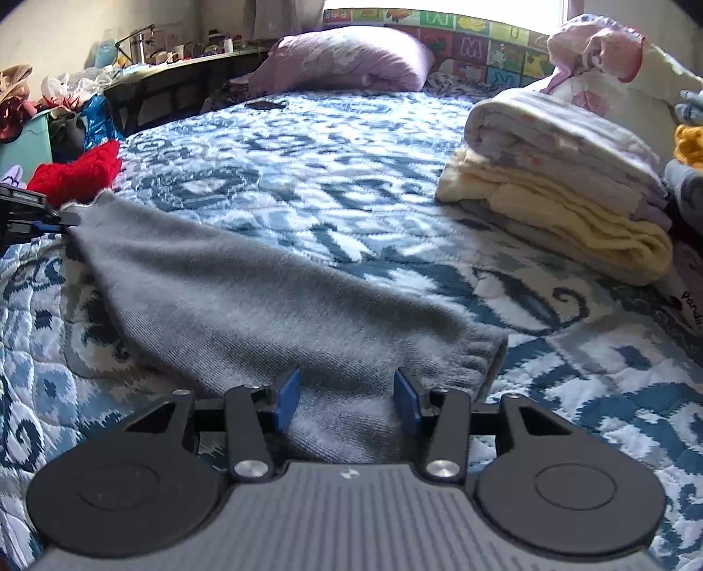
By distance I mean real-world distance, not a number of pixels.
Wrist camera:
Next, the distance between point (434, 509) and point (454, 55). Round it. 68 in
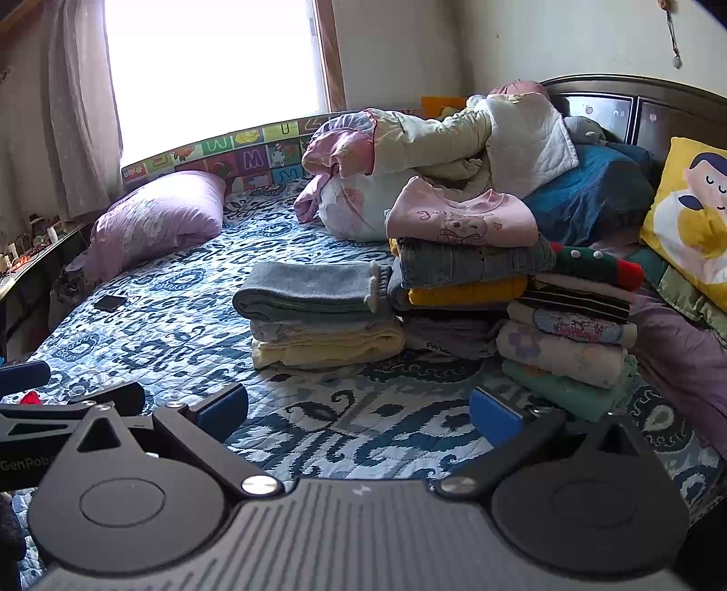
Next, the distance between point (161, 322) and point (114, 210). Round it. 34 in
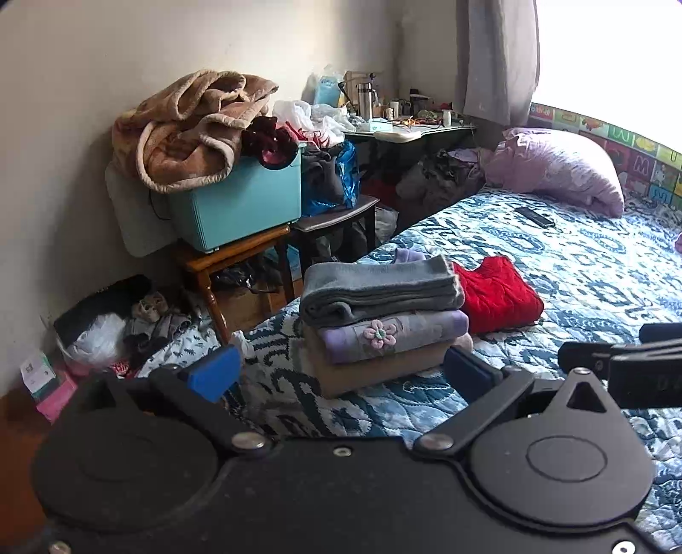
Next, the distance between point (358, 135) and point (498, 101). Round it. 36 in
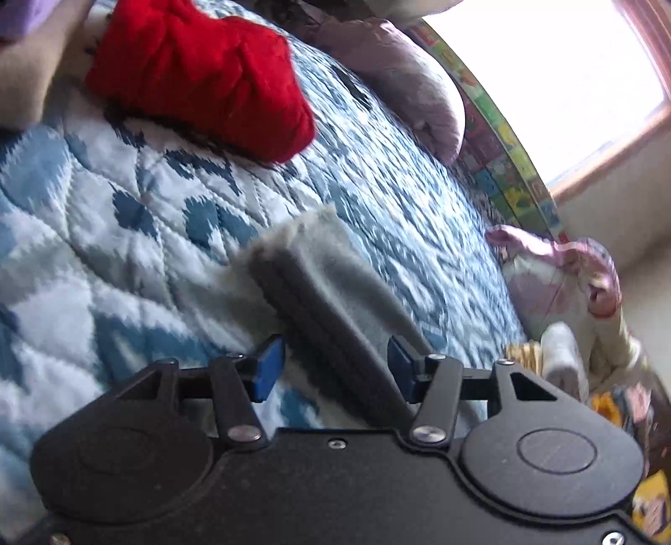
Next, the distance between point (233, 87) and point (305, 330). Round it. 6 in
